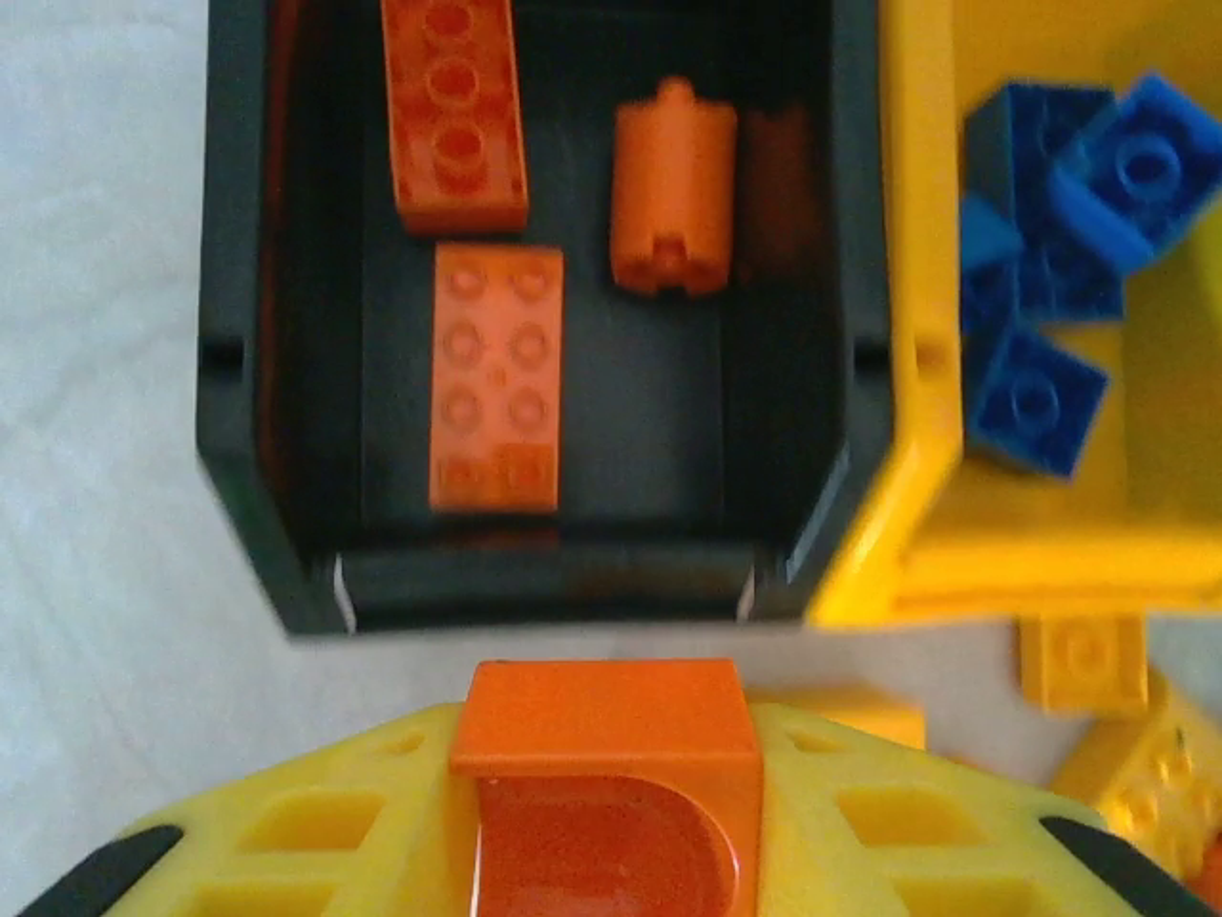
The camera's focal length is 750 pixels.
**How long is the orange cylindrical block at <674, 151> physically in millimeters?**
about 50 millimeters

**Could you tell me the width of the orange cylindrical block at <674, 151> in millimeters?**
about 30 millimeters

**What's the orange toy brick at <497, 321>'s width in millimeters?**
about 30 millimeters

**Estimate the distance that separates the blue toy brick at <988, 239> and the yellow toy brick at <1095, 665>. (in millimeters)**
about 122 millimeters

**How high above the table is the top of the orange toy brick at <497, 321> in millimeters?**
about 26 millimeters

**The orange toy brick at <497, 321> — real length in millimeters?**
about 64 millimeters

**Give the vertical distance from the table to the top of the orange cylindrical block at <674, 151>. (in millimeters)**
about 32 millimeters

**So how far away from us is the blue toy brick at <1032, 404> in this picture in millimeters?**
about 191 millimeters

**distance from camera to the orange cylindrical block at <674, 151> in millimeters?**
about 180 millimeters

